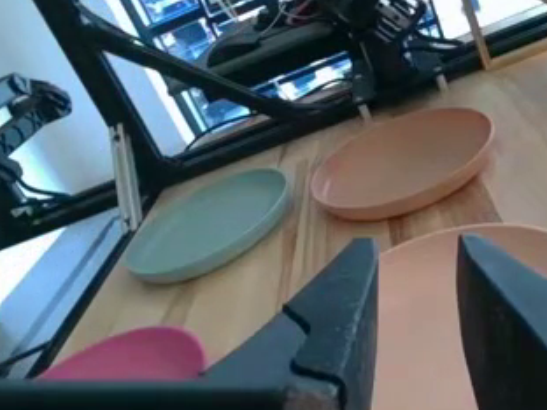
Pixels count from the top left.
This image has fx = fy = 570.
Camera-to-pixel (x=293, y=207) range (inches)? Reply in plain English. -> From the look of it, pixel (x=293, y=207) is 23 inches from the camera.
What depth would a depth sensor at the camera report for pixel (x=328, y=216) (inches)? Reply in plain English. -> The range from the camera to pixel (x=328, y=216) is 21 inches.
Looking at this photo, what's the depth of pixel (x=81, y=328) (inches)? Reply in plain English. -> Pixel (x=81, y=328) is at a depth of 23 inches.
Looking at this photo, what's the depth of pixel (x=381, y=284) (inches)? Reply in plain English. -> The depth of pixel (x=381, y=284) is 16 inches.
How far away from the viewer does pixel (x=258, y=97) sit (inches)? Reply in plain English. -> The camera sees pixel (x=258, y=97) at a depth of 30 inches.
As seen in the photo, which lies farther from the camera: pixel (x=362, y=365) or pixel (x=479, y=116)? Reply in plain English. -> For pixel (x=362, y=365) versus pixel (x=479, y=116), the deeper object is pixel (x=479, y=116).
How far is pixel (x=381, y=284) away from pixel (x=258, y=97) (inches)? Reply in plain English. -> The actual distance between pixel (x=381, y=284) and pixel (x=258, y=97) is close to 16 inches.
